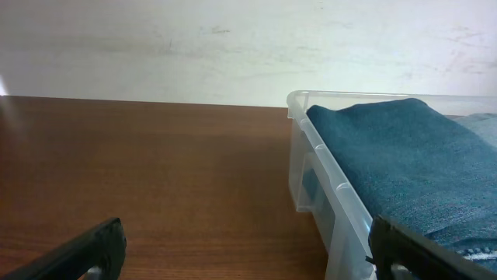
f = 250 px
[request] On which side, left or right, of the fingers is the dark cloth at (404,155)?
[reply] Right, I think.
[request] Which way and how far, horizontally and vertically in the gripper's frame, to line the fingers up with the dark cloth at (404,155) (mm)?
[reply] The gripper should go 146 millimeters right and 44 millimeters down.
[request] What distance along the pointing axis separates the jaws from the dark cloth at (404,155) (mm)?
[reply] Estimated 135 millimeters.
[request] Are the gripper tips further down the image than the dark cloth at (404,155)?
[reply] Yes.
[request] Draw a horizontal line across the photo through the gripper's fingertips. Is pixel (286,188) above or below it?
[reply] In the photo, pixel (286,188) is above the gripper's fingertips.
